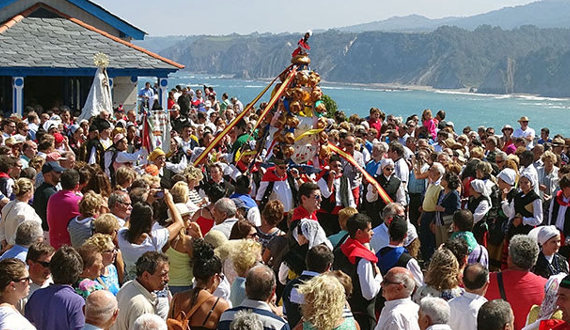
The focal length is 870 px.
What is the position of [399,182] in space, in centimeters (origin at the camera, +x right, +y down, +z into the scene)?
(142, 21, 1080)

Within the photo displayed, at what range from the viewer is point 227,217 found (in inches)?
300

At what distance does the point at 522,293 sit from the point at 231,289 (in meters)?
1.99

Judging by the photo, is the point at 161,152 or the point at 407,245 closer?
the point at 407,245

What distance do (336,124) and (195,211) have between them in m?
7.77

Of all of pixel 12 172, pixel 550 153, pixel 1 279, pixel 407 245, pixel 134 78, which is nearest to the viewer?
pixel 1 279

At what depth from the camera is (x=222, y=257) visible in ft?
21.1

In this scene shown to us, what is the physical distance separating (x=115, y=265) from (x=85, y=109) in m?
14.3

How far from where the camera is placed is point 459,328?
18.2 feet

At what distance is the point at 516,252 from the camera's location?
5.94 metres

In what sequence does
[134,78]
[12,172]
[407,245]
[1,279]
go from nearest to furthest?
[1,279] < [407,245] < [12,172] < [134,78]

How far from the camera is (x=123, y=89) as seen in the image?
2646cm

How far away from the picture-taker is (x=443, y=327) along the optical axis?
16.6ft

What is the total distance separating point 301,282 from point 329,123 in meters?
8.73

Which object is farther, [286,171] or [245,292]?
[286,171]

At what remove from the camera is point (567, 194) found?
8856 mm

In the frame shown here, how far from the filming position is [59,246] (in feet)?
25.8

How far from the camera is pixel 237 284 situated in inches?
237

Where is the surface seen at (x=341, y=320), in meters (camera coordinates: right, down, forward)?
(0.33, 0.92, 5.16)

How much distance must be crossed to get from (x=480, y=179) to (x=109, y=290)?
5.00 meters

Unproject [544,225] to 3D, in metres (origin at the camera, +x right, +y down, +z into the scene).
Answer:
(2.44, 0.57, 8.10)

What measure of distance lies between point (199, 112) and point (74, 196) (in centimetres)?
1145

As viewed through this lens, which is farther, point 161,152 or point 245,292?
point 161,152
